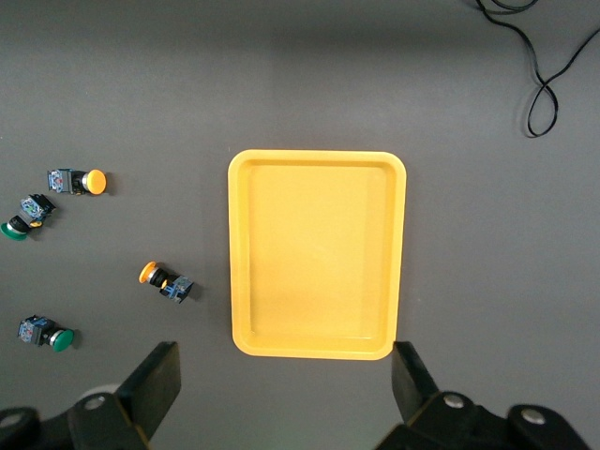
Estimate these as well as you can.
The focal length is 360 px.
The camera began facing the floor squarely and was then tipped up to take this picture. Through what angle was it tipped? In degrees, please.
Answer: about 11°
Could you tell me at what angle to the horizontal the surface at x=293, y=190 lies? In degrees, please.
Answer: about 1°
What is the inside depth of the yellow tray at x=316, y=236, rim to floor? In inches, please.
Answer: about 1.2 inches
